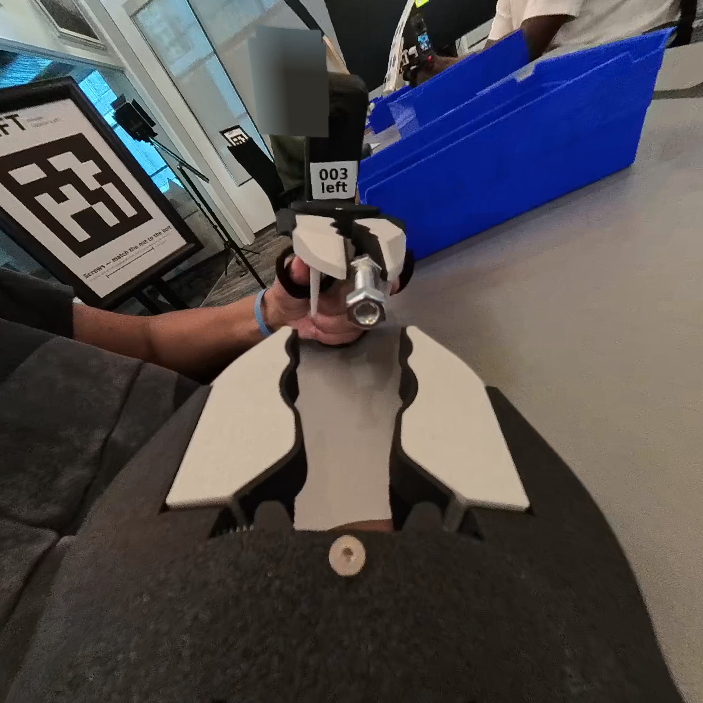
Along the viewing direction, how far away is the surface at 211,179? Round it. I'd estimate 170 in.
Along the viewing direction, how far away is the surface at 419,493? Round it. I'd estimate 3 in.
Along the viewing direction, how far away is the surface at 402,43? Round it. I'd estimate 65 in.
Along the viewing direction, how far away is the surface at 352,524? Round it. I'd estimate 7 in.
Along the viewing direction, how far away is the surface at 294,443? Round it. I'd estimate 3 in.
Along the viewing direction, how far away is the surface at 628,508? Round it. I'd estimate 5 in.
